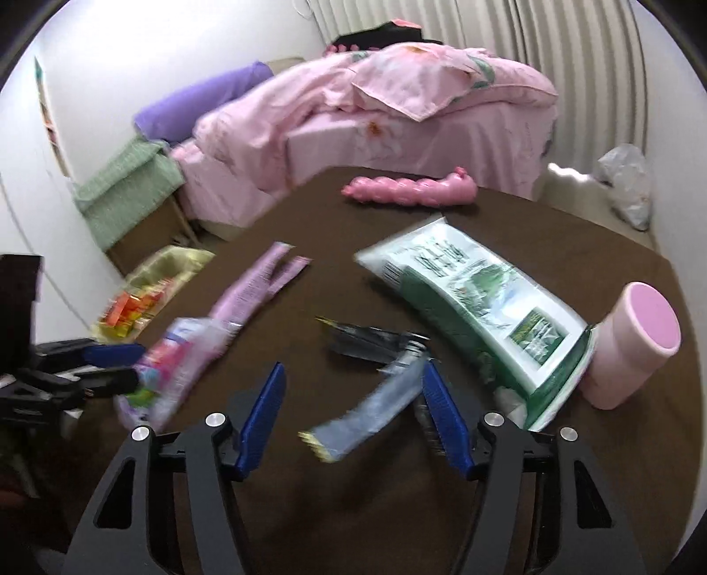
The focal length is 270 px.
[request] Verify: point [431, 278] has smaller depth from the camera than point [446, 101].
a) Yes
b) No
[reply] a
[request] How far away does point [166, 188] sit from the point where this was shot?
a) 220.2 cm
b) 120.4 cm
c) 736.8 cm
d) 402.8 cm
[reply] b
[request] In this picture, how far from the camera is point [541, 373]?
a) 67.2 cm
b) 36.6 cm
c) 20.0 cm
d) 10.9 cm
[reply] d
